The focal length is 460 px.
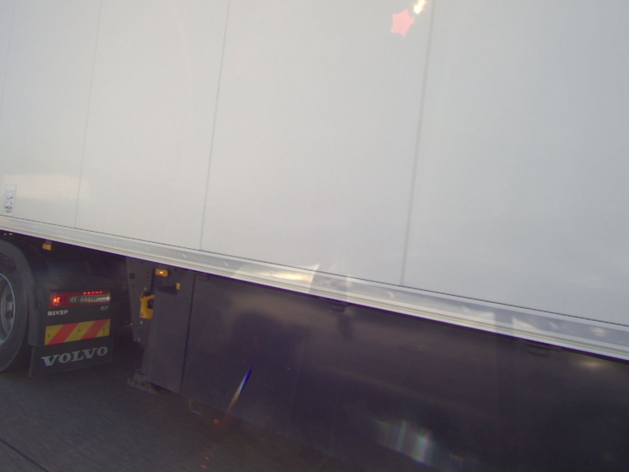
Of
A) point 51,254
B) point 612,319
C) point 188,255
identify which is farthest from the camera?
point 51,254

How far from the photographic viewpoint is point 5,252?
4270 millimetres

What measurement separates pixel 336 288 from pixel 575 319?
0.94 m

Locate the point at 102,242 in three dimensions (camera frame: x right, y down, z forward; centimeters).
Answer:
(-141, 4, 303)

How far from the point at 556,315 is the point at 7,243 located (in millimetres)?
5055

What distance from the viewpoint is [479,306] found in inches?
71.8

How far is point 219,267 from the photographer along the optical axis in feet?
8.24

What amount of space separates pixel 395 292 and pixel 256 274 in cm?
74

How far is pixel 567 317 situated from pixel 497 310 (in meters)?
0.24

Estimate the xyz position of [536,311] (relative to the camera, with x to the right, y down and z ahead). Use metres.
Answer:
(0.85, 0.28, 1.79)

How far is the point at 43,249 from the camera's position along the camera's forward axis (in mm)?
4837

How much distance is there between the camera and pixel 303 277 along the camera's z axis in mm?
2205

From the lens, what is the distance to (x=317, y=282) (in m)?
2.15

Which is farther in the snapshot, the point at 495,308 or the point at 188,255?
the point at 188,255

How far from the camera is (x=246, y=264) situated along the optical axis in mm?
2433

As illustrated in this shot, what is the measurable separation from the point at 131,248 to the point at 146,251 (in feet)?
0.44

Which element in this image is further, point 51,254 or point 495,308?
point 51,254

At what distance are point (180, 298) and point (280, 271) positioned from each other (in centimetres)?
113

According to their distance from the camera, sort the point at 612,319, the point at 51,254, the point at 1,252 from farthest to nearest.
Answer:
the point at 51,254
the point at 1,252
the point at 612,319

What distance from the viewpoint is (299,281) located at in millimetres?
2211

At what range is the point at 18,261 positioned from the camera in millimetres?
3911

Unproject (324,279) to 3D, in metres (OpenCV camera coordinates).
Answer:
(0.05, 0.20, 2.21)
